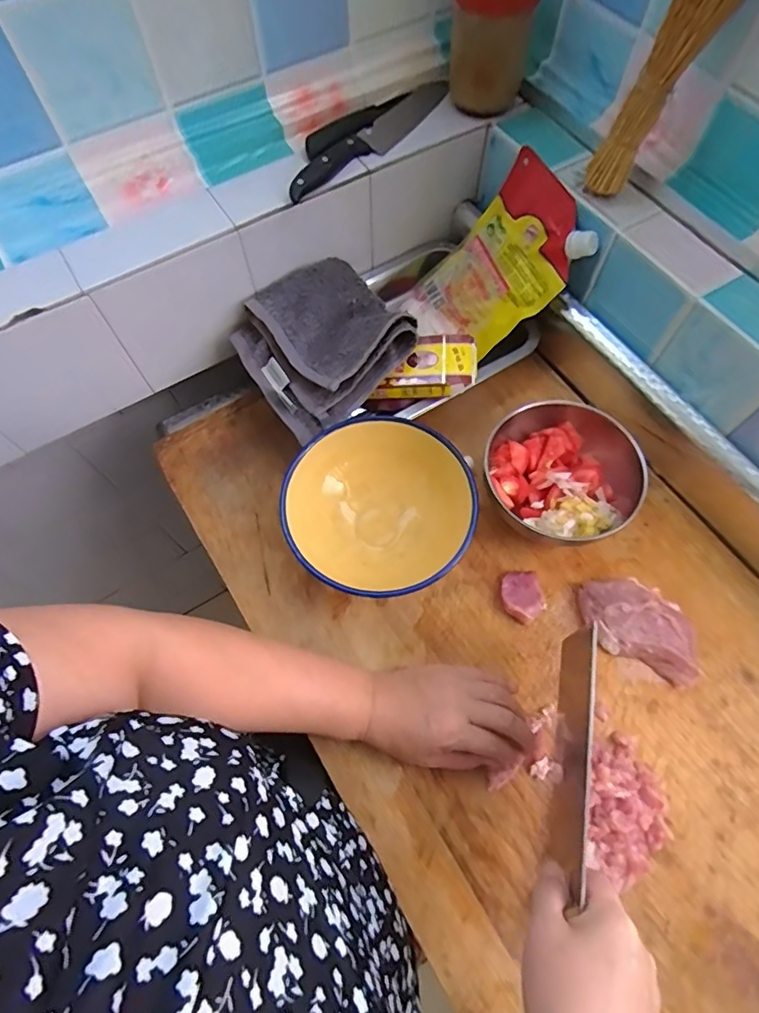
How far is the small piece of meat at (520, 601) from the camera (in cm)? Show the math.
Edges: (523, 571), (523, 624)
Physical size parallel to the image plane: about 5.1 cm
Size in the image = 624 - 571 = 53 px
Focal length: about 530 px
Distance from the camera = focal length * physical size / size in the image = 530 * 5.1 / 53 = 51.0 cm
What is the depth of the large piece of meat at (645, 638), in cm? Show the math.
Edges: (577, 595), (695, 653)
Physical size parallel to the image plane: about 12.0 cm
Size in the image = sqrt((695 - 577)^2 + (653 - 595)^2) = 131 px
Distance from the camera = focal length * physical size / size in the image = 530 * 12.0 / 131 = 48.5 cm
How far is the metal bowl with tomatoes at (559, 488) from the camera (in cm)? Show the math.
Edges: (484, 472), (648, 472)
Physical size parallel to the image plane: about 16.6 cm
Size in the image = 648 - 484 = 164 px
Distance from the camera = focal length * physical size / size in the image = 530 * 16.6 / 164 = 53.6 cm
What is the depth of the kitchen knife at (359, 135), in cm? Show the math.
Edges: (291, 182), (448, 92)
Physical size parallel to the image plane: about 18.3 cm
Size in the image = sqrt((448 - 291)^2 + (182 - 92)^2) = 181 px
Distance from the camera = focal length * physical size / size in the image = 530 * 18.3 / 181 = 53.6 cm
